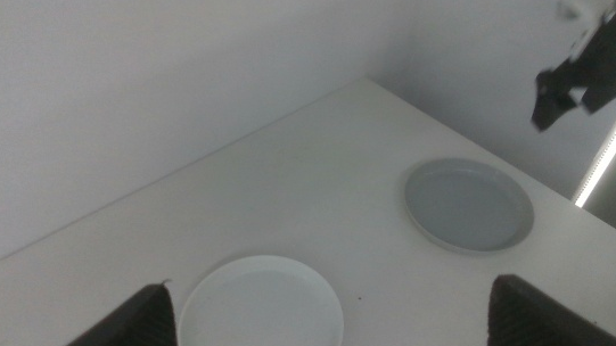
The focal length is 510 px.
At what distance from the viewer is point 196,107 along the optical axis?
75.2 centimetres

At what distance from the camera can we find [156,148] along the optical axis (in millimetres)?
745

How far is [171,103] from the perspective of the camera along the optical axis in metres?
0.718

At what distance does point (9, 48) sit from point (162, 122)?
0.720 ft

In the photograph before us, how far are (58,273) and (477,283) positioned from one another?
0.535m

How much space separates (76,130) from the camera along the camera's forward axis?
25.39 inches

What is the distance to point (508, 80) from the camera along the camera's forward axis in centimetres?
92.7

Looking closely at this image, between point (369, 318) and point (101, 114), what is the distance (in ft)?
1.368

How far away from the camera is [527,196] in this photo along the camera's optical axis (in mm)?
743

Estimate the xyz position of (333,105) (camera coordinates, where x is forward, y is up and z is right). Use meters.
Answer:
(0.918, 0.120, 0.045)

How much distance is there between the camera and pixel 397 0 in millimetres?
931

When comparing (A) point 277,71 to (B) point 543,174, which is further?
(B) point 543,174

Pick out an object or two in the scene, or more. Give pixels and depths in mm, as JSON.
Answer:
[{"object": "grey bowl", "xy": [468, 204], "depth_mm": 747}, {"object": "white bowl", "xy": [260, 320], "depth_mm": 611}]

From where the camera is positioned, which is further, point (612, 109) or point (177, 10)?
point (612, 109)

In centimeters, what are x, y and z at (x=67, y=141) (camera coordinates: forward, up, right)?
(64.5, 3.8, -29.5)

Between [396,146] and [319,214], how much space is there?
0.196 meters

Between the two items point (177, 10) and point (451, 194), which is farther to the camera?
point (451, 194)

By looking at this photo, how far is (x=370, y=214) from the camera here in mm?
734
